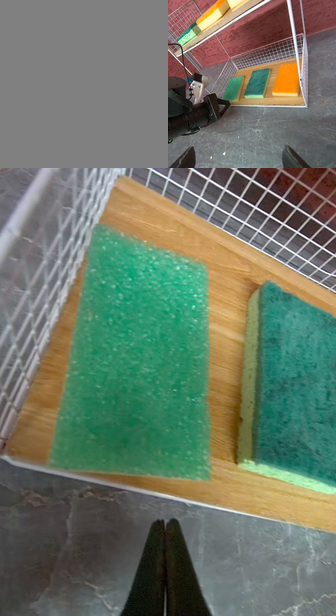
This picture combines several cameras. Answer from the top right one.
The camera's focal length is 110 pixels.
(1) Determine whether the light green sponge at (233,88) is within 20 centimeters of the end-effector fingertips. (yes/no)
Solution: no
